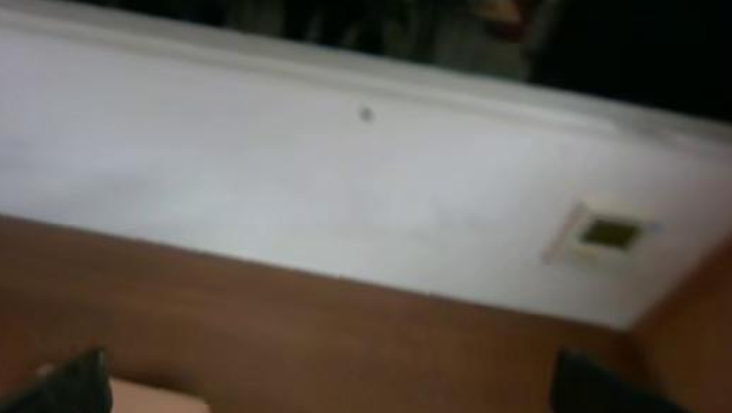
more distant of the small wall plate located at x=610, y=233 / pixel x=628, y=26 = The small wall plate located at x=610, y=233
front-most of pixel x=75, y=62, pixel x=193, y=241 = Pixel x=75, y=62
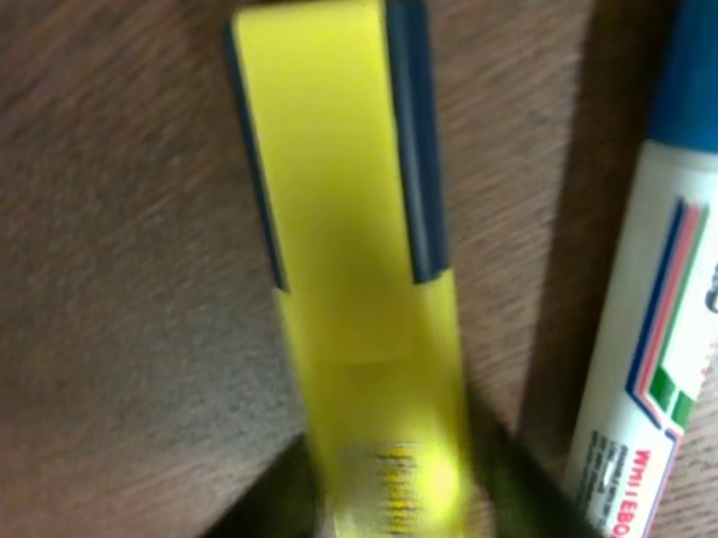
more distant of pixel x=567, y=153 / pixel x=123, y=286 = Pixel x=123, y=286
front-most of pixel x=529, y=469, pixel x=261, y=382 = Pixel x=529, y=469
